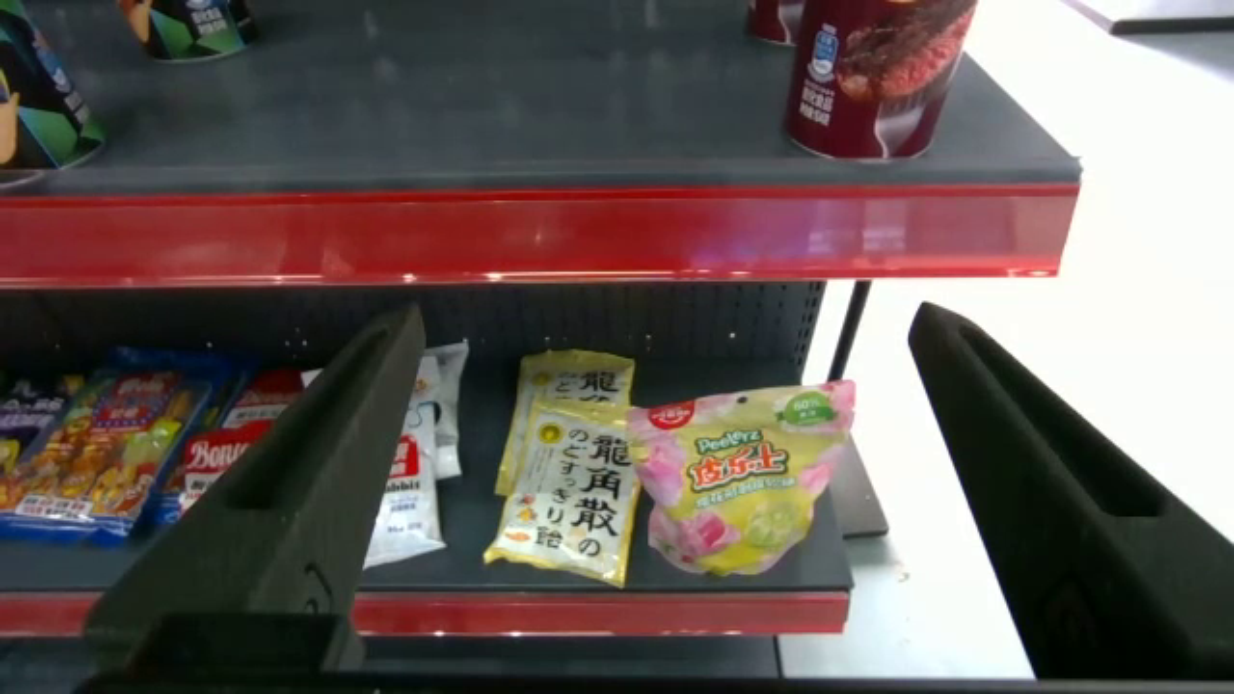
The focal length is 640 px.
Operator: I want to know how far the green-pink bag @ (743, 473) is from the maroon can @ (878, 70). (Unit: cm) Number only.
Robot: 35
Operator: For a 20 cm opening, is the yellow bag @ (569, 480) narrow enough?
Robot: yes
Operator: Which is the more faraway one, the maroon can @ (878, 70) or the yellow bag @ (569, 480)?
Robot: yellow bag
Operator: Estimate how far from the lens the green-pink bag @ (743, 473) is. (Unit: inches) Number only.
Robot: 21
